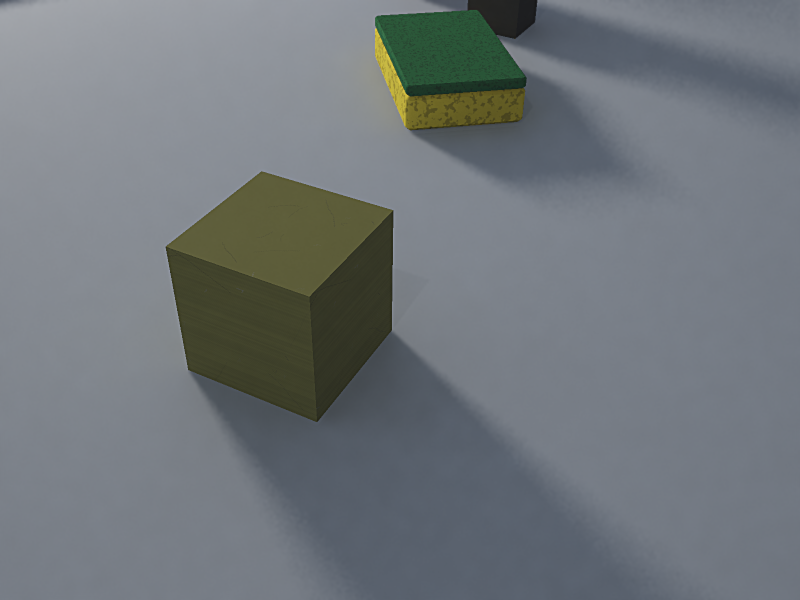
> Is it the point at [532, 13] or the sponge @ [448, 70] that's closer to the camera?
sponge @ [448, 70]
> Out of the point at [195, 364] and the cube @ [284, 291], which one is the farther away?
point at [195, 364]
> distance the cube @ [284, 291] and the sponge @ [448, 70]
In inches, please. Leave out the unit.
9.1
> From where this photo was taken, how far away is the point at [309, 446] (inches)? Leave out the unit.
11.3
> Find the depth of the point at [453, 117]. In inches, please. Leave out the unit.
18.0
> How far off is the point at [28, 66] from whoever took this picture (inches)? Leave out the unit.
20.2
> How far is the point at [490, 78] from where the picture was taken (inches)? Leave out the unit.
17.7
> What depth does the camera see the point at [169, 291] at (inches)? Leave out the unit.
13.8
